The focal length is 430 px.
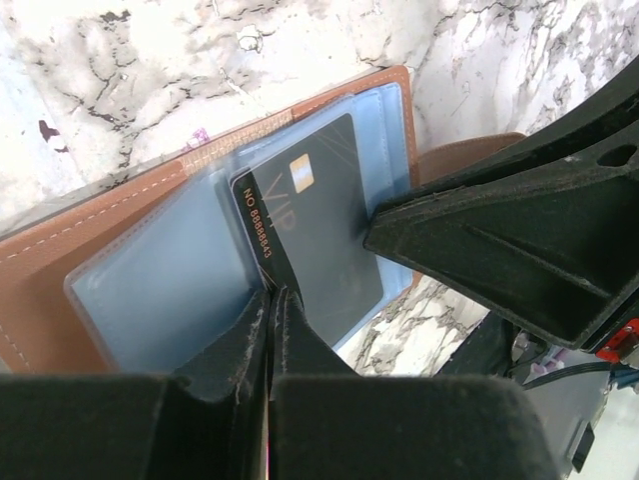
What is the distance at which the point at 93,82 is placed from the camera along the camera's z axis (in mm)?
99

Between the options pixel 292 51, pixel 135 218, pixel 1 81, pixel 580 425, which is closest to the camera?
pixel 1 81

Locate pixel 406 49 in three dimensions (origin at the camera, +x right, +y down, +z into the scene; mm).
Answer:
(35, -77, 177)

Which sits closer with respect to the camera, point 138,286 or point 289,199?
point 138,286

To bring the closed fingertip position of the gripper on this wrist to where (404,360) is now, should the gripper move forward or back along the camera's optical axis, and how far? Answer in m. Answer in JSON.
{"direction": "forward", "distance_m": 0.095}

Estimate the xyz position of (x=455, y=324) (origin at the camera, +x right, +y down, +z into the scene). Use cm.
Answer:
(8.6, 5.4, 27.9)

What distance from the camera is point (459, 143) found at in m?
0.20

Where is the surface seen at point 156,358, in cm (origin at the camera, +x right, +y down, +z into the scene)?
(-4.6, 3.4, 12.0)

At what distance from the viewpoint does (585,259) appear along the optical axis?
13.9 centimetres

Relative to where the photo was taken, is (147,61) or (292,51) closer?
(147,61)

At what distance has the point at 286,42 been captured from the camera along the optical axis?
13.5 centimetres

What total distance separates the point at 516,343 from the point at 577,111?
245mm

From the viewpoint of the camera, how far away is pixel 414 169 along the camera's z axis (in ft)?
0.63

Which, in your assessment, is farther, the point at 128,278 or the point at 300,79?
the point at 300,79

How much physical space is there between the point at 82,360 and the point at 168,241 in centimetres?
3.7

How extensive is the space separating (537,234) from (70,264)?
0.443 ft

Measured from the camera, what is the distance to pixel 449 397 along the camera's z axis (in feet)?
0.11

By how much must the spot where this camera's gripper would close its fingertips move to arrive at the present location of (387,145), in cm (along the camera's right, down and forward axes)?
(4.2, -5.8, 2.5)

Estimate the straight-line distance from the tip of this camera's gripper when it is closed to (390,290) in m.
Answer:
0.07

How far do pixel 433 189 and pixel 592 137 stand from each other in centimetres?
5.3

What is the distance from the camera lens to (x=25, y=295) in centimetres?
9.4

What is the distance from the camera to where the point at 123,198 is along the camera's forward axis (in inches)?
4.21

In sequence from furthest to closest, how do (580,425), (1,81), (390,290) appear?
(580,425)
(390,290)
(1,81)

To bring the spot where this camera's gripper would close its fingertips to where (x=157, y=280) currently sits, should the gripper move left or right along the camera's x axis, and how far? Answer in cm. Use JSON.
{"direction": "left", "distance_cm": 2.9}

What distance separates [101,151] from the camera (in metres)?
0.10

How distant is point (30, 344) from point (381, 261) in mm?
133

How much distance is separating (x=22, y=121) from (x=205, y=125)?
1.79 inches
